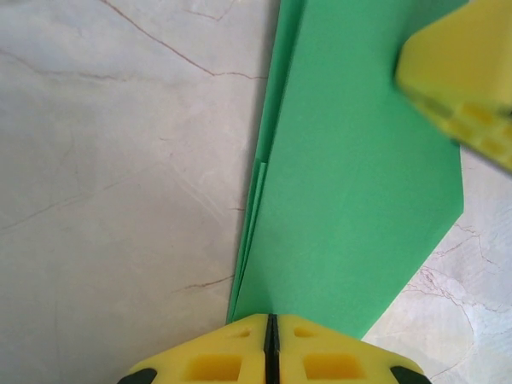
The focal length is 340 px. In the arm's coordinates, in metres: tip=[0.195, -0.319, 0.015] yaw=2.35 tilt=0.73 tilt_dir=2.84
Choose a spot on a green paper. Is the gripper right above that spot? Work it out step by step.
Green paper: at (363, 194)
Where the gripper would land: (265, 329)
Gap right in the image ≈ 0.038 m
Gap up in the image ≈ 0.036 m
Image right, in the arm's axes = (cos(yaw), sin(yaw)) = (cos(2.35), sin(2.35)) = (-0.703, 0.711)
Image up, in the arm's axes = (-sin(yaw), cos(yaw)) = (-0.711, -0.703)
Move = gap right · image right + gap up · image up = 0.038 · (-0.703, 0.711) + 0.036 · (-0.711, -0.703) = (-0.052, 0.002) m
New position = tip + move = (0.195, -0.319) + (-0.052, 0.002) = (0.143, -0.317) m
Distance to move = √((-0.052)² + 0.002²) = 0.052 m
Lined up (within 0.02 m)? 0.052 ≥ 0.02, so no
